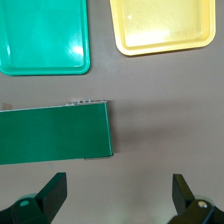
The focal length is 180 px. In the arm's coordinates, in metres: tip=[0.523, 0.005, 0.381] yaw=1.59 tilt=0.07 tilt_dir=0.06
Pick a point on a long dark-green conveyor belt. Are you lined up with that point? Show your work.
Long dark-green conveyor belt: at (44, 136)
Going straight down, the gripper lands at: (127, 109)
Error right in the image ≈ -0.225 m
Error up in the image ≈ -0.059 m
Image right, in the arm's axes = (cos(yaw), sin(yaw)) = (cos(1.59), sin(1.59)) = (-0.019, 1.000)
Image up, in the arm's axes = (-sin(yaw), cos(yaw)) = (-1.000, -0.019)
Move = error right · image right + error up · image up = -0.225 · (-0.019, 1.000) + (-0.059) · (-1.000, -0.019) = (0.063, -0.224) m
New position = tip + move = (0.523, 0.005) + (0.063, -0.224) = (0.586, -0.219) m
Length of the move = √(0.063² + (-0.224)²) = 0.233 m
Lined up (within 0.02 m)? 0.233 ≥ 0.02, so no
